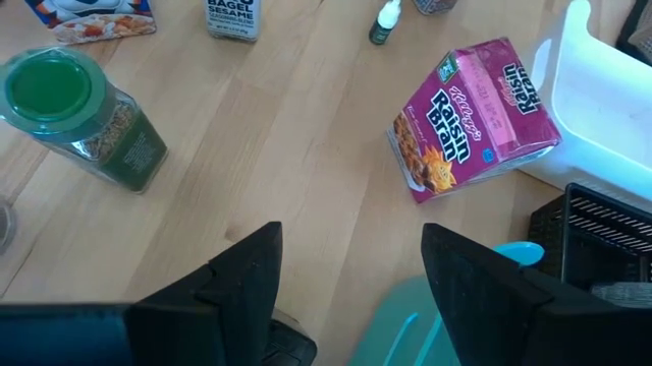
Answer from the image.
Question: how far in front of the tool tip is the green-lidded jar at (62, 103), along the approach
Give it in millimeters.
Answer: 55 millimeters

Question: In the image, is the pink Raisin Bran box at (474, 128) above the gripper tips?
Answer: yes

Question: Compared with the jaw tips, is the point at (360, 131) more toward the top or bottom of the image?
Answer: top

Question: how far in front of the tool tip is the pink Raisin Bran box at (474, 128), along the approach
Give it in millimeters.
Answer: 91 millimeters

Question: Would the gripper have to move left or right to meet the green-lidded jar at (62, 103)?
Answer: left

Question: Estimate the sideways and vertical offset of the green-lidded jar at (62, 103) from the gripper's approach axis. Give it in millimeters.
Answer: left by 129 millimeters and up by 37 millimeters

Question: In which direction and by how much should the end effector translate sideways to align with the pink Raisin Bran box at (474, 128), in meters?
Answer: right by 0.07 meters

